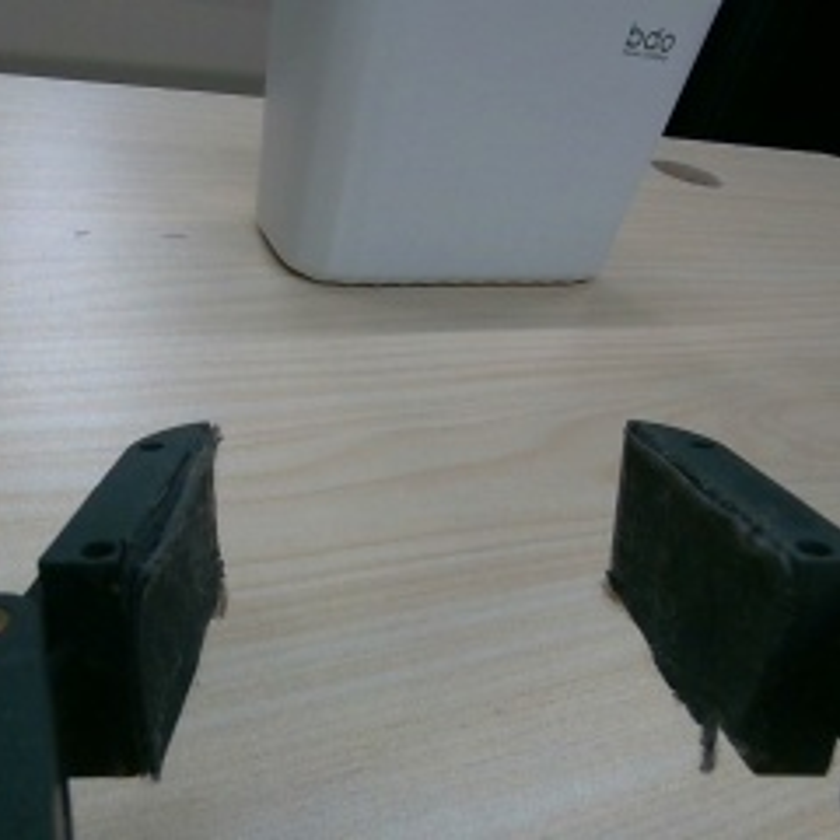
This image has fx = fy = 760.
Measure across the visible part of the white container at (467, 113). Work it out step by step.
Physical size ≈ 14.4 cm
Edges: (264, 141), (656, 141)
Apparent size = 656 − 264 = 392 px
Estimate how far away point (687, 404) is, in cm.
25.8
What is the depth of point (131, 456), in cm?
9.0
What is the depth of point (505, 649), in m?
0.16
